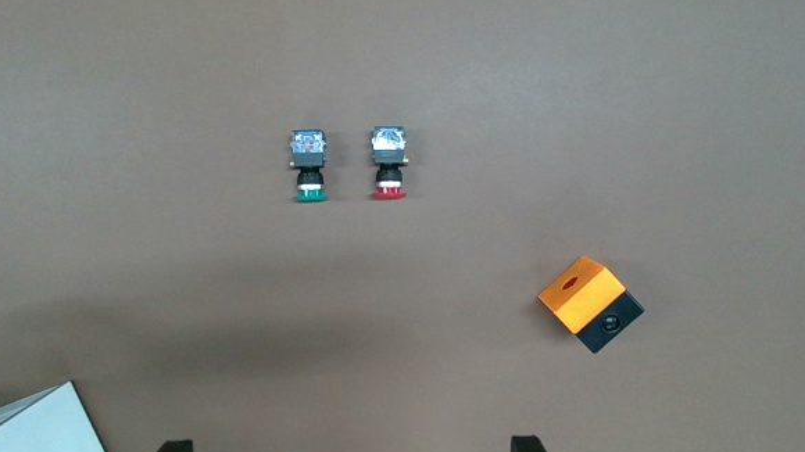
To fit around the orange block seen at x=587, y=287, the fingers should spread 0.070 m.
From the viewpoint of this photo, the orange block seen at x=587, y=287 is 0.559 m away.
